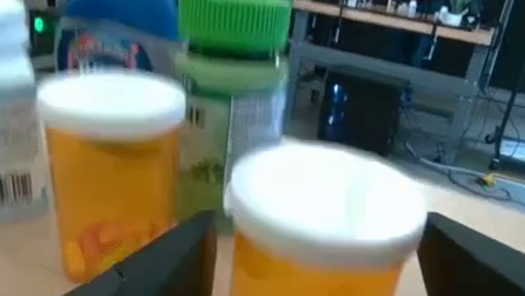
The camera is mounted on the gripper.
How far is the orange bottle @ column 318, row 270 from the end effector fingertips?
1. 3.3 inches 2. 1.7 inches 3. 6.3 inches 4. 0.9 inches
4
